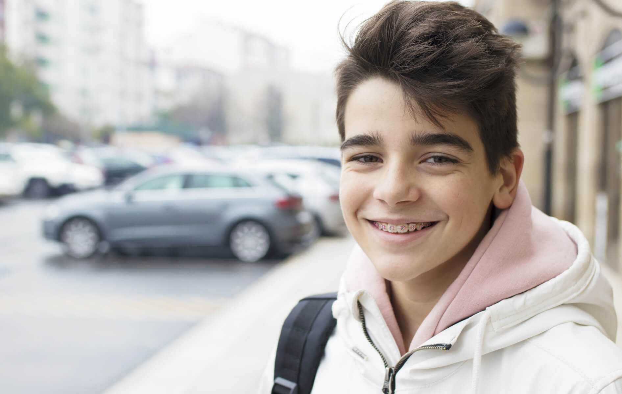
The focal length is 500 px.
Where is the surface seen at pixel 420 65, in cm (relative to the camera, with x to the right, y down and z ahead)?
(23, -28, 105)

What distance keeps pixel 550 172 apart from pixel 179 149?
21183mm

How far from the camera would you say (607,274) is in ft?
18.5

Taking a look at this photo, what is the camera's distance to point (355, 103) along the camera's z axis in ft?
3.75

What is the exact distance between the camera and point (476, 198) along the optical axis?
1.10 metres

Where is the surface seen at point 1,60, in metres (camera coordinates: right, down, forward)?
(-8.64, -3.82, 13.85)

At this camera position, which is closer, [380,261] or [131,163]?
[380,261]

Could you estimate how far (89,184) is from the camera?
17469mm

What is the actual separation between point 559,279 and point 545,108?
979 cm

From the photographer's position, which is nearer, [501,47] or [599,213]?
[501,47]

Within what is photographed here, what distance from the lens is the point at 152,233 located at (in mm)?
7773

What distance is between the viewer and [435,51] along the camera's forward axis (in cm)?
104

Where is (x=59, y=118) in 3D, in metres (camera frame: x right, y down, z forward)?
(-13.92, -4.34, 27.45)

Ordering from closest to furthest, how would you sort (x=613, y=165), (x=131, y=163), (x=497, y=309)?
1. (x=497, y=309)
2. (x=613, y=165)
3. (x=131, y=163)

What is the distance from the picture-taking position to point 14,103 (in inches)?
577

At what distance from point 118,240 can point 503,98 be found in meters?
7.59

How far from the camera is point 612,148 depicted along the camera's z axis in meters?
6.48

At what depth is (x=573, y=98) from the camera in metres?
7.95

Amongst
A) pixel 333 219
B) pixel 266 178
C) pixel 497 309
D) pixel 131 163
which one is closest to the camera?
pixel 497 309

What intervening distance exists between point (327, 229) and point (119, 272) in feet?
13.4

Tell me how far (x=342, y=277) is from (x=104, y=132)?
133 ft

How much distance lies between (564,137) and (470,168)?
859 centimetres

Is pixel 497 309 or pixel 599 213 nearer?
pixel 497 309
